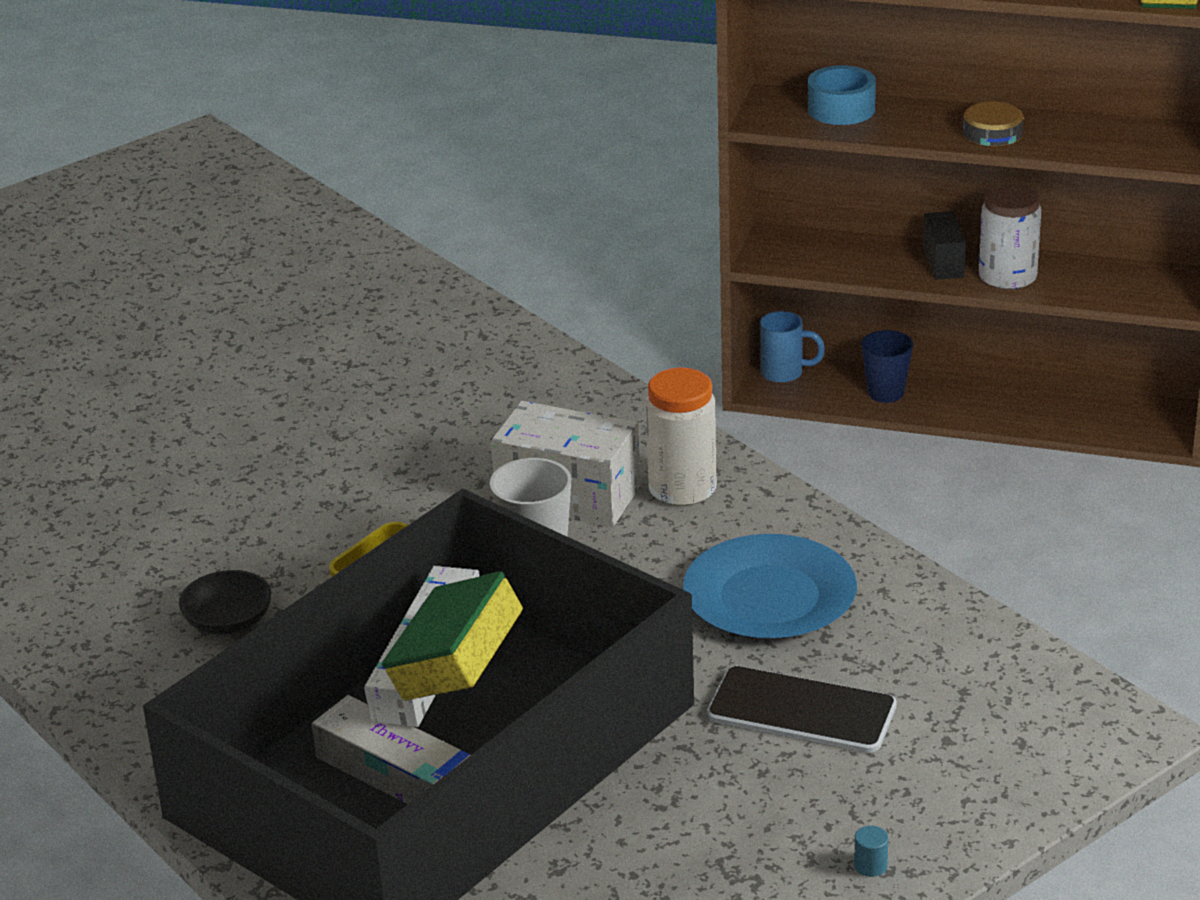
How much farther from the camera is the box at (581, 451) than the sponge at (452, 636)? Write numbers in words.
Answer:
Thirty-four centimetres
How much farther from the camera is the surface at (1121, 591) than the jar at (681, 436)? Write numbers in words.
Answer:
One hundred eighteen centimetres
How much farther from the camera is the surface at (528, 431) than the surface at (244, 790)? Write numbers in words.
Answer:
Forty-four centimetres
